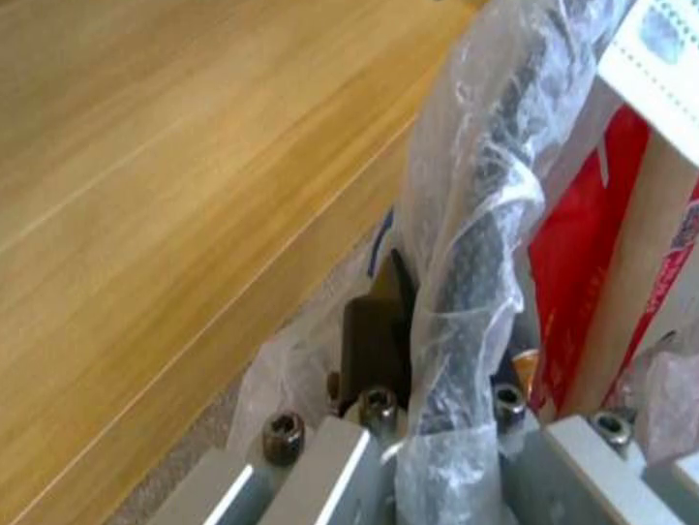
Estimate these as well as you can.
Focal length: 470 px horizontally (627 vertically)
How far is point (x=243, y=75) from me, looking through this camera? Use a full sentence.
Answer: Relative to the camera, point (x=243, y=75) sits at a depth of 39.5 cm.
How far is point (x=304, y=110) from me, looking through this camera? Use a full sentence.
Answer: Relative to the camera, point (x=304, y=110) sits at a depth of 38.8 cm.
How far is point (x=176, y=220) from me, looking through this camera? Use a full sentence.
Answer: Relative to the camera, point (x=176, y=220) sits at a depth of 32.9 cm.
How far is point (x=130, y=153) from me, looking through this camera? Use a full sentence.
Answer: Relative to the camera, point (x=130, y=153) sits at a depth of 34.8 cm.
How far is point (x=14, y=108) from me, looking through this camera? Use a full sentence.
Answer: Relative to the camera, point (x=14, y=108) sits at a depth of 35.1 cm.
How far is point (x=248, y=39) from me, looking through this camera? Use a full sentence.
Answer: Relative to the camera, point (x=248, y=39) sits at a depth of 41.4 cm.
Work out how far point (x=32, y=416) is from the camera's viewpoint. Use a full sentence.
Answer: Along the camera's viewing axis, point (x=32, y=416) is 26.5 cm out.
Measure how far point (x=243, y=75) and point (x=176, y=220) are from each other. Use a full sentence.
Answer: The vector from point (x=243, y=75) to point (x=176, y=220) has a length of 11.8 cm.
